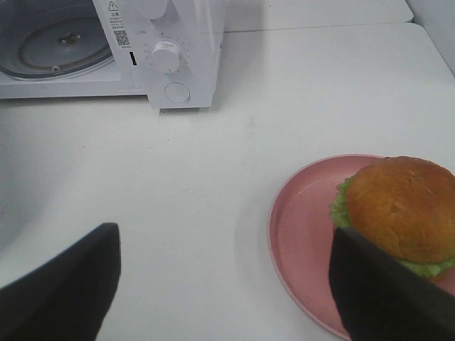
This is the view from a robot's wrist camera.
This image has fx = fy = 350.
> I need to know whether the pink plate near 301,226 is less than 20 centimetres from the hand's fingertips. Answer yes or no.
no
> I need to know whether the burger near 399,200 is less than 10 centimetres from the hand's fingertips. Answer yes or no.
no
